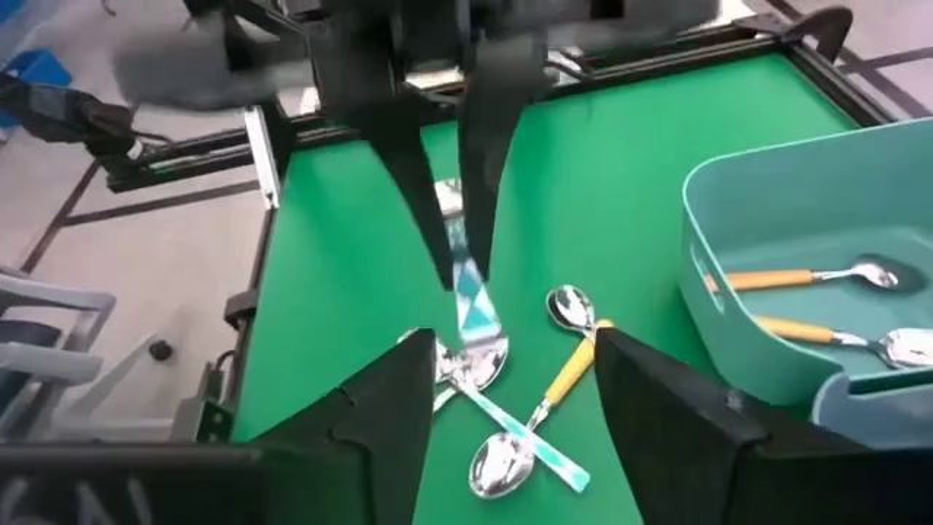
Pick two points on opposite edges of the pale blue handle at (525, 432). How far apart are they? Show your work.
Real size ~ 11.7 cm
Edge pixels: (475, 388), (585, 485)
Size in pixels = sqrt((585 - 475)**2 + (485 - 388)**2) = 147 px
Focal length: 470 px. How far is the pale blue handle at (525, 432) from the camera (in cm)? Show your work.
Distance = focal length * real size / size in pixels = 470 * 11.7 / 147 = 37.4 cm
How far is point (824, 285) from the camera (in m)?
0.423
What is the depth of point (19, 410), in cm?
105.0
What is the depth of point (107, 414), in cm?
146.4
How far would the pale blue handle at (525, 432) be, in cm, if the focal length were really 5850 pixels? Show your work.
Distance = focal length * real size / size in pixels = 5850 * 11.7 / 147 = 465.6 cm
